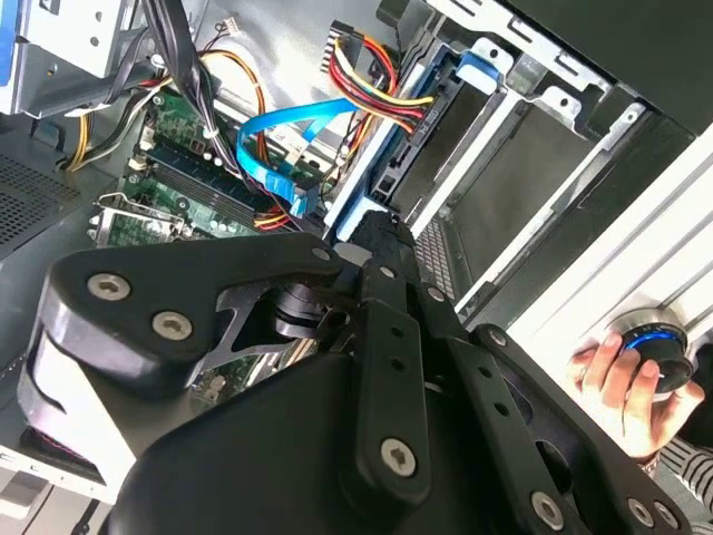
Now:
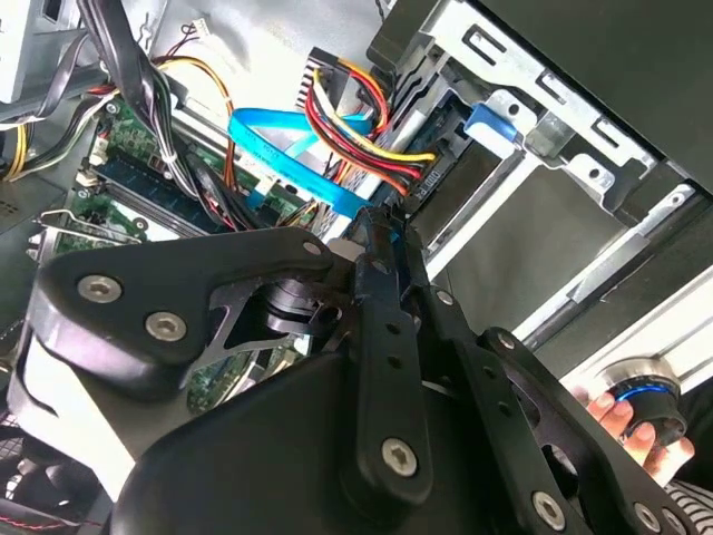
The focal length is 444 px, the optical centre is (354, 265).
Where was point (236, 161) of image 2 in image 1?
[268, 133]
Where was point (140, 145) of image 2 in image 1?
[182, 132]
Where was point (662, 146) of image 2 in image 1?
[611, 70]
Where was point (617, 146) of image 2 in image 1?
[577, 74]
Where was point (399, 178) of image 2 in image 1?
[406, 120]
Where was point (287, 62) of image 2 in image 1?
[306, 50]
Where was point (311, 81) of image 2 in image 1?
[332, 48]
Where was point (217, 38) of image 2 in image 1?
[245, 33]
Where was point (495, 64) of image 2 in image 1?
[475, 15]
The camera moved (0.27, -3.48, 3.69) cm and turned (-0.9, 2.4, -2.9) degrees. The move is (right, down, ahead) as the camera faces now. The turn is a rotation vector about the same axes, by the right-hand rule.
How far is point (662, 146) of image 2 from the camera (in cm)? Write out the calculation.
Same point in image 1: (611, 70)
Lens distortion: small
Corrected for the turn = (611, 70) rotated by (0.9, -2.4, 2.9) degrees = (598, 79)
Disparity in y = 79 - 146 = -67 px
Pixels from centre = 79 - 265 = -186 px
Depth = (focal length * move down - pixels from centre * move ahead) / disparity = (444 * (-3.48) - (-186) * 3.69) / (-67) = (-1545.12 - (-686.34)) / (-67) = -858.78 / (-67) = 12.8 cm
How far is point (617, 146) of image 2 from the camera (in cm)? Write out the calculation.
Same point in image 1: (577, 74)
Lens distortion: small
Corrected for the turn = (577, 74) rotated by (0.9, -2.4, 2.9) degrees = (565, 81)
Disparity in y = 81 - 146 = -65 px
Pixels from centre = 81 - 265 = -184 px
Depth = (focal length * move down - pixels from centre * move ahead) / disparity = (444 * (-3.48) - (-184) * 3.69) / (-65) = (-1545.12 - (-678.96)) / (-65) = -866.16 / (-65) = 13.3 cm
